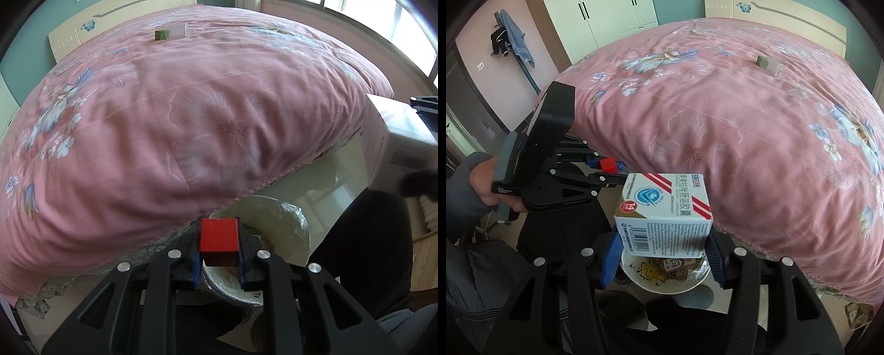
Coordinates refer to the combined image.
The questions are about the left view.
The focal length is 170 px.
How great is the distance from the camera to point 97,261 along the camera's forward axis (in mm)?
185

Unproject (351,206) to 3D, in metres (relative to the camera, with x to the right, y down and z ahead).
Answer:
(0.334, 0.062, 0.327)

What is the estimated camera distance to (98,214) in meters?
0.14

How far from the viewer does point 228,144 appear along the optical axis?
0.18 metres

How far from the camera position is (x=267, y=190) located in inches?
28.04

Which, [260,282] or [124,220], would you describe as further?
[124,220]

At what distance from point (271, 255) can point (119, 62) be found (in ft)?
1.39

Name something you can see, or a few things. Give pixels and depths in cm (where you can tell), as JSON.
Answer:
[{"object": "green block", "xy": [161, 34]}, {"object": "pink floral quilt", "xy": [164, 122], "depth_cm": 15.6}, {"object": "clear wrapper", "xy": [178, 30]}, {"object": "box", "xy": [394, 142]}, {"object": "small red block", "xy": [218, 236], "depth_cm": 8.5}, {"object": "white bin", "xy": [298, 245], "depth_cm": 35.0}]

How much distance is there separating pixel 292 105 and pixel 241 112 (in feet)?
0.26

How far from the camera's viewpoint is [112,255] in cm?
19.8

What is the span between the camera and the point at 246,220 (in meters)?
0.56

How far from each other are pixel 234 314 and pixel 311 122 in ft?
1.81

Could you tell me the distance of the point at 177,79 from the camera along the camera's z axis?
0.17m

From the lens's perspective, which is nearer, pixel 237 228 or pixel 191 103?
pixel 237 228

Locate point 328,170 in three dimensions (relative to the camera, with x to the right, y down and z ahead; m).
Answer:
(0.576, -0.056, 0.757)

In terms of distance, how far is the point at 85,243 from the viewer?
0.472 ft

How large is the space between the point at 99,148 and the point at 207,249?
0.492 ft
